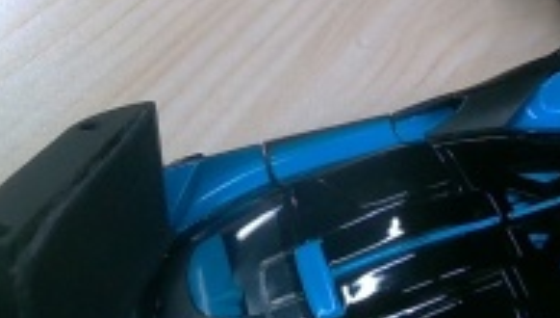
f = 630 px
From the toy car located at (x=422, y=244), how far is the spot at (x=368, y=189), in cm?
1.2
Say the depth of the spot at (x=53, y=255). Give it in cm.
6.8
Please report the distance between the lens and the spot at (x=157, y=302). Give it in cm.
8.8
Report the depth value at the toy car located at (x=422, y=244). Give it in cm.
8.2
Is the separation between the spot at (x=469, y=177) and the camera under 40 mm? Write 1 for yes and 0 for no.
0
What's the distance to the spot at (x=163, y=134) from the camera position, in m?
0.141
